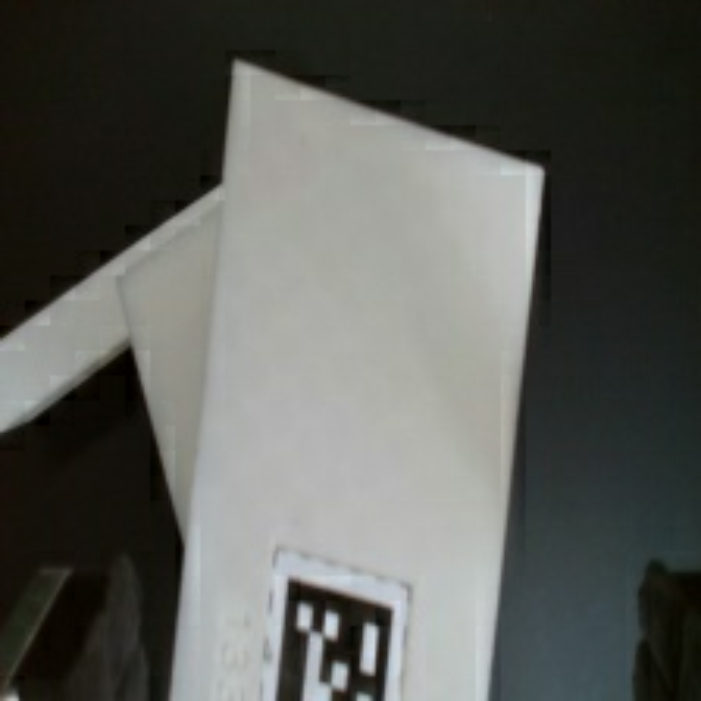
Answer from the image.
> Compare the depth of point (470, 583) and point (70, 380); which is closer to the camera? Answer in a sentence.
It looks like point (470, 583) is nearer.
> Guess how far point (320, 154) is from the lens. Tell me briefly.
Close to 8.6 centimetres.
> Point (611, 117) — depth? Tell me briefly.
About 27.5 centimetres.
